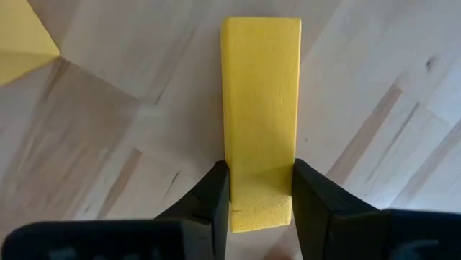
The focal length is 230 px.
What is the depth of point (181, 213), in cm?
6.2
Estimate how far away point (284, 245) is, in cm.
13.3
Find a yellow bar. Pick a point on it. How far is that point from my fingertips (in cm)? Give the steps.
Where the fingertips would meet: pixel (257, 170), depth ≈ 10.9 cm
Yellow bar: pixel (261, 108), depth ≈ 9.1 cm
Ahead = object depth − fingertip depth = 9.1 − 10.9 = -1.8 cm
Right of the fingertips ≈ 0.0 cm
Down from the fingertips ≈ -2.7 cm
Total distance = √(ahead² + right² + down²) = √((-1.8)² + 0.0² + (-2.7)²) = 3.2 cm
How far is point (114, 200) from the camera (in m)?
0.116
